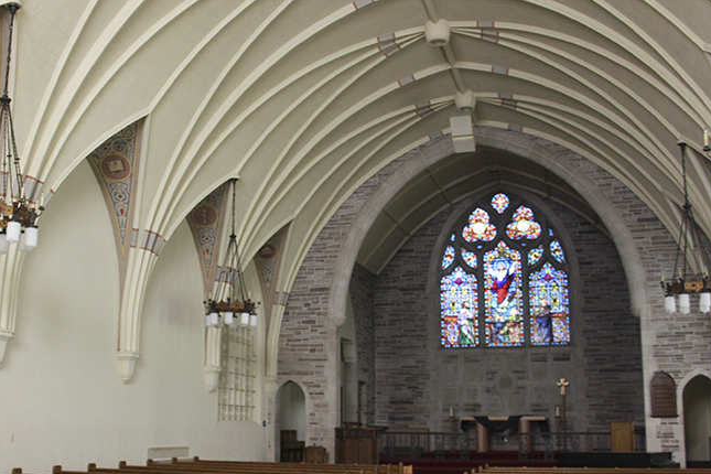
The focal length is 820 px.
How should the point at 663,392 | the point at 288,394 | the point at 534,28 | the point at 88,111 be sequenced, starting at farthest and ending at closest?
the point at 288,394 > the point at 663,392 > the point at 534,28 > the point at 88,111

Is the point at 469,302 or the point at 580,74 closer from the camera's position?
the point at 580,74

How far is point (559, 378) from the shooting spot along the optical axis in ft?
71.8

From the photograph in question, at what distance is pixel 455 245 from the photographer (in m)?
23.5

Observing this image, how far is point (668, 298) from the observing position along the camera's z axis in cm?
1288

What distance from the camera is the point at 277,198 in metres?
16.1

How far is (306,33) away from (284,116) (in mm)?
2032

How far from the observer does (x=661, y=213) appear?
16.3 metres

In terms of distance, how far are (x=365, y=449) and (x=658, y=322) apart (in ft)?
21.1

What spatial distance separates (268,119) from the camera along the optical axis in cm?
1438

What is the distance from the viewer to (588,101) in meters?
15.0

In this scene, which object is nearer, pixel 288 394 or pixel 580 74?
pixel 580 74

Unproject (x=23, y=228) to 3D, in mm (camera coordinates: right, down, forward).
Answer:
(-3307, -85, 7946)

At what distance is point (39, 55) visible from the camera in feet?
30.4

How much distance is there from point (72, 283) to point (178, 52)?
3547mm

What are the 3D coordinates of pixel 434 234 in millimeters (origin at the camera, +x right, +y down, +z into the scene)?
(2245, -74, 23485)

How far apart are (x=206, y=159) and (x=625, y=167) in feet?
27.8

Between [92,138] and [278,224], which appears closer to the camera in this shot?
[92,138]

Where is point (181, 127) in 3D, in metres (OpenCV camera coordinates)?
(-2.66, -1.67, 12.36)

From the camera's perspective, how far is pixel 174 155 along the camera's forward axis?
12424 millimetres

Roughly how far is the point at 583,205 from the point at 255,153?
416 inches

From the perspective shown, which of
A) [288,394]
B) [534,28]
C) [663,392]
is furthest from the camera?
[288,394]

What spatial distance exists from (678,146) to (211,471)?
9134mm
